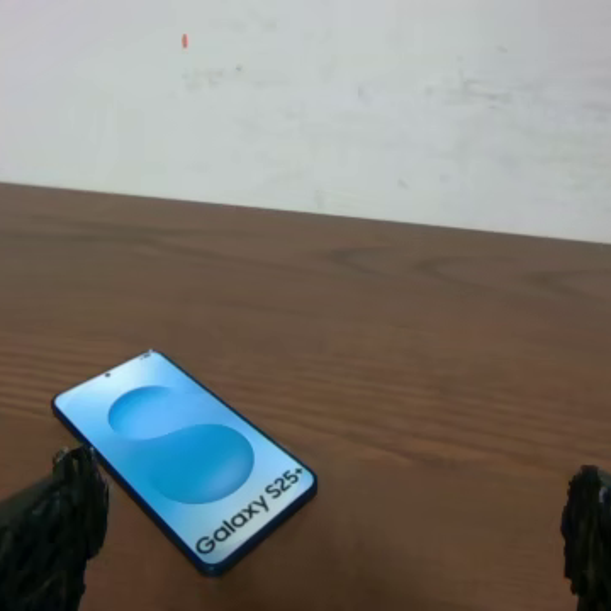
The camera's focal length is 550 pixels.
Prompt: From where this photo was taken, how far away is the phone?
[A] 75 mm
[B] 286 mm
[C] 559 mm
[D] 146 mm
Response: B

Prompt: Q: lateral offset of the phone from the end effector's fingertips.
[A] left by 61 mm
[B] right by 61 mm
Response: A

